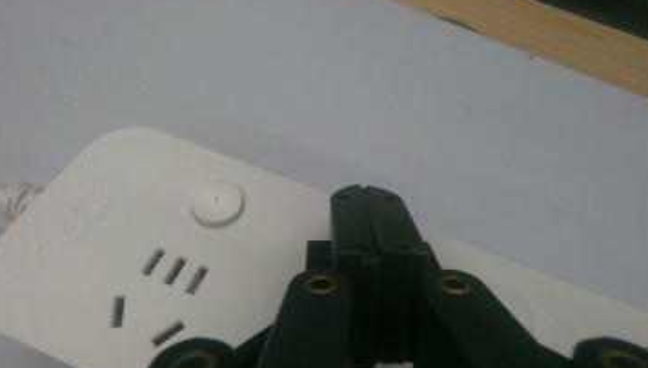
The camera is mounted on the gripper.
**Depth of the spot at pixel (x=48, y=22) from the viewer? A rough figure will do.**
About 19 centimetres

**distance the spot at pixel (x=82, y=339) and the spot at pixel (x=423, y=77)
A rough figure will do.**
About 18 centimetres

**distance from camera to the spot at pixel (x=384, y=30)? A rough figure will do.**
About 22 centimetres

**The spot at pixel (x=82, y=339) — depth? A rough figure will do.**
About 9 centimetres

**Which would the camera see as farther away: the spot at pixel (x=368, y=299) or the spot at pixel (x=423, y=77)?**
The spot at pixel (x=423, y=77)

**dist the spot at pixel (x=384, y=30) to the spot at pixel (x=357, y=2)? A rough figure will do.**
About 3 centimetres

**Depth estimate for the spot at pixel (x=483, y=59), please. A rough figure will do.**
About 21 centimetres

